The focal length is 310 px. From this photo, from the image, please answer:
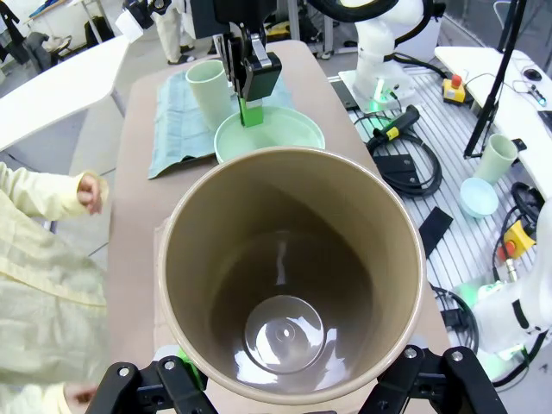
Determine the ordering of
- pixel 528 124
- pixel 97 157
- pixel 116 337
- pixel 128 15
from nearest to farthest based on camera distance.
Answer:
pixel 128 15, pixel 116 337, pixel 528 124, pixel 97 157

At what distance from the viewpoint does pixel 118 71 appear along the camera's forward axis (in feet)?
3.452

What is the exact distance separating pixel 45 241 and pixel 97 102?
67.1 cm

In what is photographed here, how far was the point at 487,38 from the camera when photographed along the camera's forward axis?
7.940 ft

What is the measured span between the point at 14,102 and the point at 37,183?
1.167 metres

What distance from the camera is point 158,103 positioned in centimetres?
83.6

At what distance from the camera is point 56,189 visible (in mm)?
505

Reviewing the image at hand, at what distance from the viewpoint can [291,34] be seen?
7.308ft

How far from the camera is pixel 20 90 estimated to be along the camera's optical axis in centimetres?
117.6

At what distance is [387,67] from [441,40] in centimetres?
249.4

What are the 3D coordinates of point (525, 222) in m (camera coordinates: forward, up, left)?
(0.592, -0.024, -0.616)

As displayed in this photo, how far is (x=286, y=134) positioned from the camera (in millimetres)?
347

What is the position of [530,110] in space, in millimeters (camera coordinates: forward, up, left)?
(808, 365, -921)

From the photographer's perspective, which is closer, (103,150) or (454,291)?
(454,291)

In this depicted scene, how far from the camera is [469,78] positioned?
90.7 cm

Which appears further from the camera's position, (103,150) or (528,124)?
(103,150)

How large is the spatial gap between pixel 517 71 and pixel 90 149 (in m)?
2.697

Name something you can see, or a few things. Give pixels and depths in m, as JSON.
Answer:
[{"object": "tan-brown tumbler", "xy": [289, 276], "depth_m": 0.171}]
